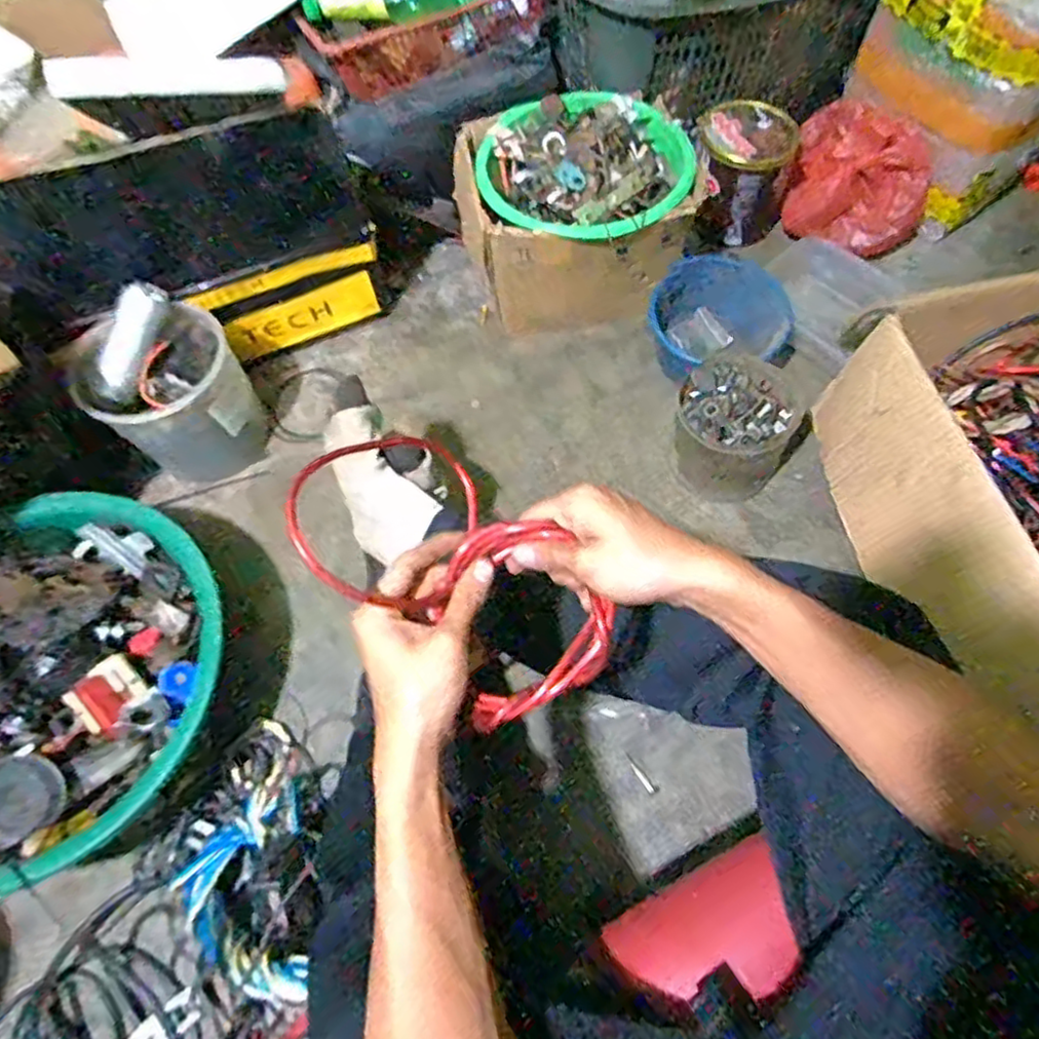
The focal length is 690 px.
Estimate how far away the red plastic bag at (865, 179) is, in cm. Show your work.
Opposite edges: (878, 110), (844, 250)
Actual span ≈ 22.5 cm
Apparent span = √((878 − 844)² + (250 − 110)²) = 144 px
Distance from the camera = focal length × actual span / apparent span = 690 × 22.5 / 144 = 107.8 cm
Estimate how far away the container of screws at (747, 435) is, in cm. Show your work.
Opposite edges: (730, 350), (730, 502)
Actual span ≈ 19.0 cm
Apparent span = 502 − 350 = 152 px
Distance from the camera = focal length × actual span / apparent span = 690 × 19.0 / 152 = 86.2 cm
